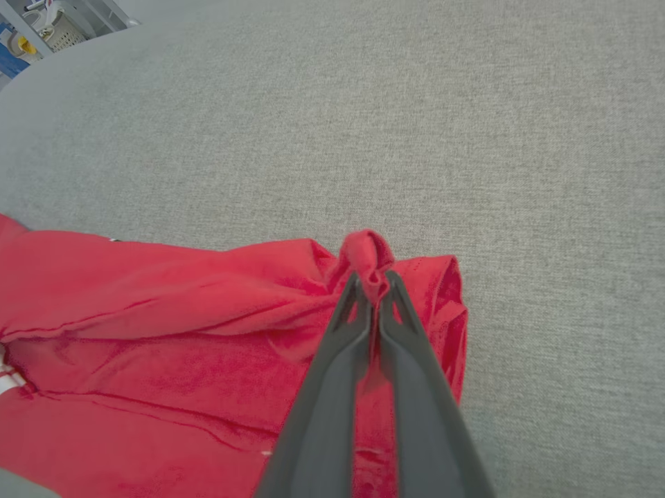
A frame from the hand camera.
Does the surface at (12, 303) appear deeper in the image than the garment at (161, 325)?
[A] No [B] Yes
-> B
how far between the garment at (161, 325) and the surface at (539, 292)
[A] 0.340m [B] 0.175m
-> B
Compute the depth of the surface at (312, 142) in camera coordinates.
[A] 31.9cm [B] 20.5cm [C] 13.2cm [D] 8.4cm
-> B
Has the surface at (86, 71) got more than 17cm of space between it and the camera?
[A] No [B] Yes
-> B
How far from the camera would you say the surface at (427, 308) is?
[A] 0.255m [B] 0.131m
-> B
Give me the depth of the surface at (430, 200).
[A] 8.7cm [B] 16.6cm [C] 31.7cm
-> B
